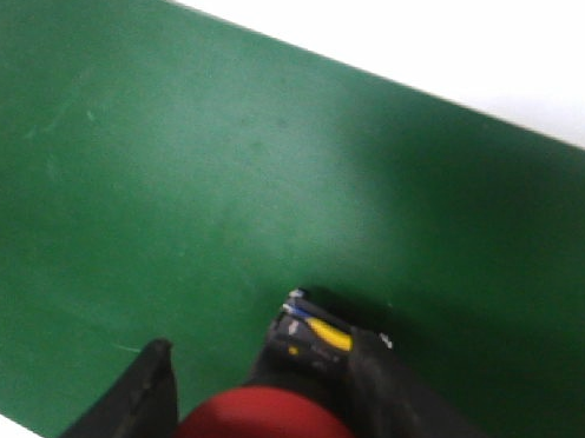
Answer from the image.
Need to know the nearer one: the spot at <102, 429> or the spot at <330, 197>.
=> The spot at <102, 429> is in front.
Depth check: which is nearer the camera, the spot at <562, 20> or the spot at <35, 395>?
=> The spot at <562, 20>, I think.
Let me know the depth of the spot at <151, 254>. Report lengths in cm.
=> The camera is 17.4 centimetres from the spot at <151, 254>.
